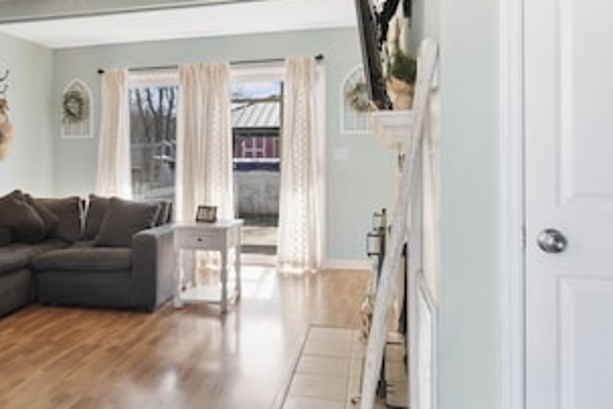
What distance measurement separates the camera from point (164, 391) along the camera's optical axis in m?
2.95

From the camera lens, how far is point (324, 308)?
4758 millimetres

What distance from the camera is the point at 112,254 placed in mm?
4390

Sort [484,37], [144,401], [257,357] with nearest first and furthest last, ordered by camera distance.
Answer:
[484,37], [144,401], [257,357]

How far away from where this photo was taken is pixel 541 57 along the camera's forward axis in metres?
1.79

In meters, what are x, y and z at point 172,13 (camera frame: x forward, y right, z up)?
(5.06, -1.20, 1.70)

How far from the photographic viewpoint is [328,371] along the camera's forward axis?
133 inches

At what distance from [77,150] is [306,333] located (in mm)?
3950

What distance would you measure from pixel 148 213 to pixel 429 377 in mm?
3291

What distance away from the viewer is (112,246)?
15.4 ft

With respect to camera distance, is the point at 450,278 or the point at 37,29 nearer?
the point at 450,278

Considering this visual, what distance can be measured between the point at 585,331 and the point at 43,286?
3.80 metres

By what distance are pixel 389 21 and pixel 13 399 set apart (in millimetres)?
2802

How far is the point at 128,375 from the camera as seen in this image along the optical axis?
3.13 meters

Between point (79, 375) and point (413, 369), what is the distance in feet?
5.64

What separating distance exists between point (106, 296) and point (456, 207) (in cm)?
325

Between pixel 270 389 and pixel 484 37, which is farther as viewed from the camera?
pixel 270 389

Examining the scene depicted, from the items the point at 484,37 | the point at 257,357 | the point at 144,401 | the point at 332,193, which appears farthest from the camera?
the point at 332,193

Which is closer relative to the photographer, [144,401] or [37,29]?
[144,401]

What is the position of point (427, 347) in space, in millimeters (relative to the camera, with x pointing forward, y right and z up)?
(2172, 395, -488)

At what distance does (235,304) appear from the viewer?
15.8 feet

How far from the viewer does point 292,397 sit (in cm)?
299

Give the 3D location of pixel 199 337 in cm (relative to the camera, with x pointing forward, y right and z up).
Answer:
(390, -73, -88)
